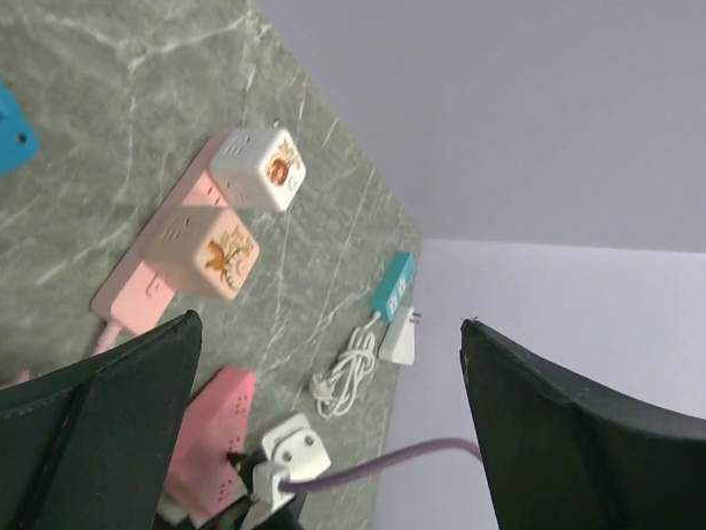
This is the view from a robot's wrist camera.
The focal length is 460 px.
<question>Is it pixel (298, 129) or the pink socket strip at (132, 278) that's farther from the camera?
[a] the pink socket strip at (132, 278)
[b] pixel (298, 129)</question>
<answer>b</answer>
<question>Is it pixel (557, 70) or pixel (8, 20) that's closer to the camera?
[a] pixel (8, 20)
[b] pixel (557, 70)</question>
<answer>a</answer>
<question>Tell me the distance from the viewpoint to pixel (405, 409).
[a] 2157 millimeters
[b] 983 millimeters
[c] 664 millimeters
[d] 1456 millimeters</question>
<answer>b</answer>
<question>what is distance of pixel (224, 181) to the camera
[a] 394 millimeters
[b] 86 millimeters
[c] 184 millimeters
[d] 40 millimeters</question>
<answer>a</answer>
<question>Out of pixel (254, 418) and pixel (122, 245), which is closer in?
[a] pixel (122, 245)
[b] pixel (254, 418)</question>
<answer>a</answer>
